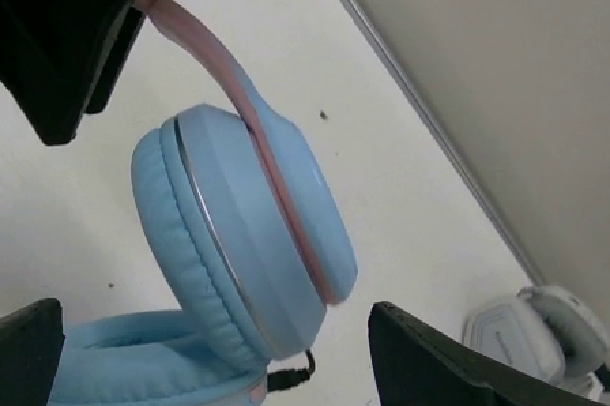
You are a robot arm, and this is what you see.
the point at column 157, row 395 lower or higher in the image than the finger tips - lower
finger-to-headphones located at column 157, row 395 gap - 42 mm
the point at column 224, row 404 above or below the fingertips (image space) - below
